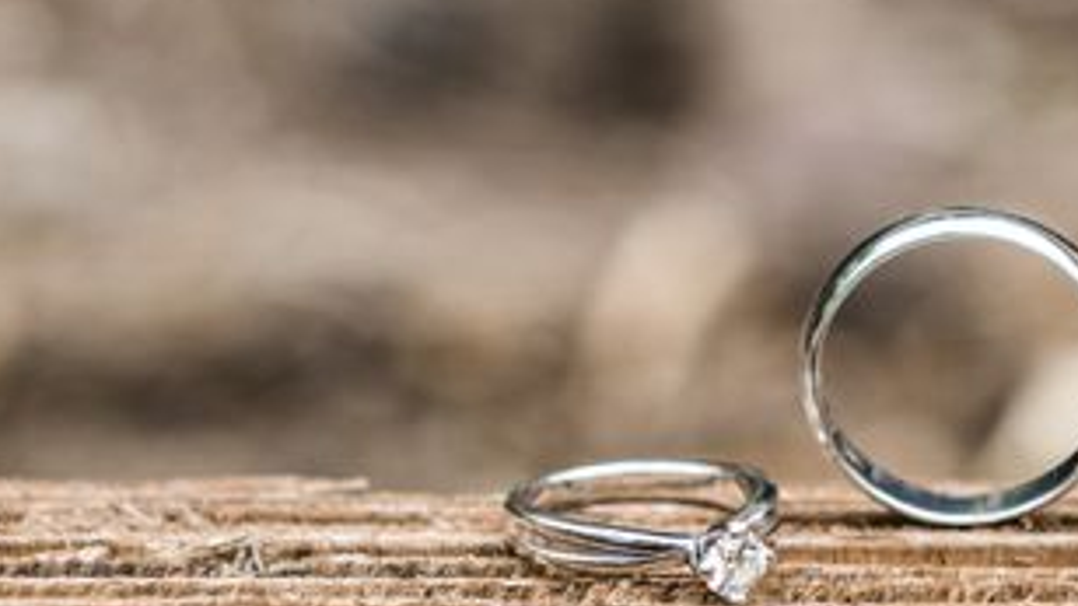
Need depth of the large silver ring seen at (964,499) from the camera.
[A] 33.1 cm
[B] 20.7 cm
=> B
